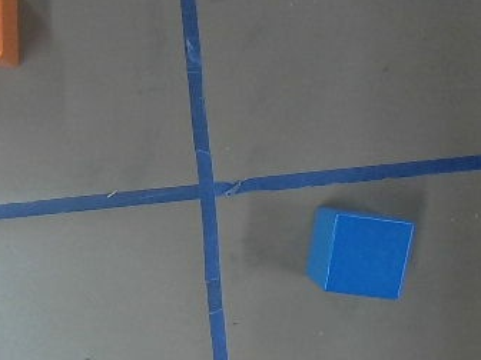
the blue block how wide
Approx. 6.0 cm
